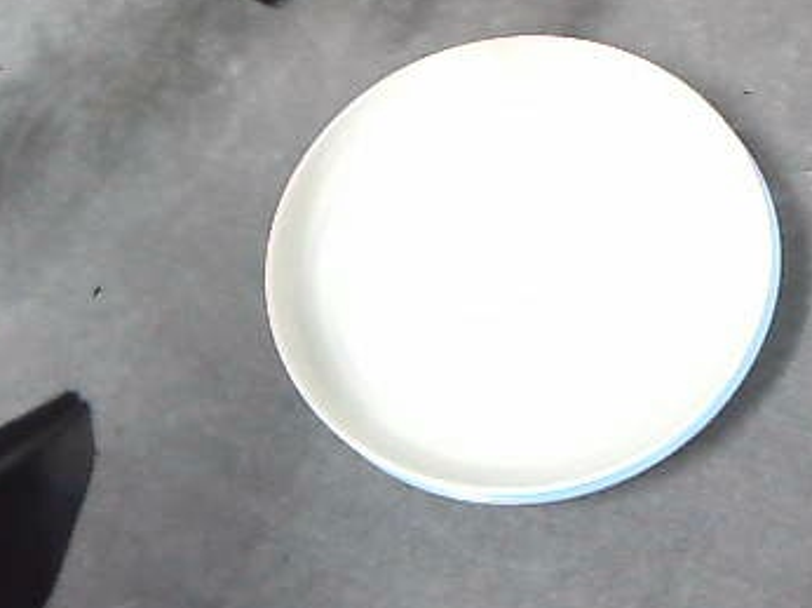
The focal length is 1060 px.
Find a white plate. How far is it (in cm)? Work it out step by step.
Location: (522, 266)
Edges: (349, 442), (698, 94)
Size in pixels = √((698 - 349)² + (442 - 94)²) = 493 px
True size ≈ 20.0 cm
Depth = focal length · true size / size in pixels = 1060 · 20.0 / 493 = 43.0 cm
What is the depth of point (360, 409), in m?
0.416
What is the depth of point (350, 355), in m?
0.432
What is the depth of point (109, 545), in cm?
42.7
